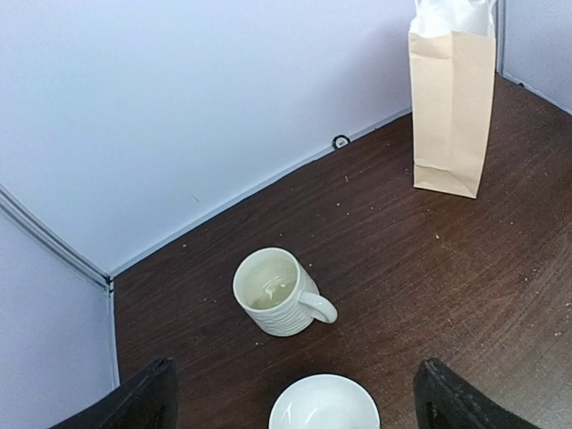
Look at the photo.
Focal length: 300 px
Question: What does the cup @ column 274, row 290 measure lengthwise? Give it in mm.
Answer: ~124 millimeters.

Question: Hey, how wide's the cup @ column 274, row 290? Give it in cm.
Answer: ~9 centimeters.

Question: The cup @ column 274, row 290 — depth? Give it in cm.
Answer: ~43 centimeters.

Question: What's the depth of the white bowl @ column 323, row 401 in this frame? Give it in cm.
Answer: ~31 centimeters.

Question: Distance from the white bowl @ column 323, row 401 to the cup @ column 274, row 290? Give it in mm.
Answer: ~178 millimeters.

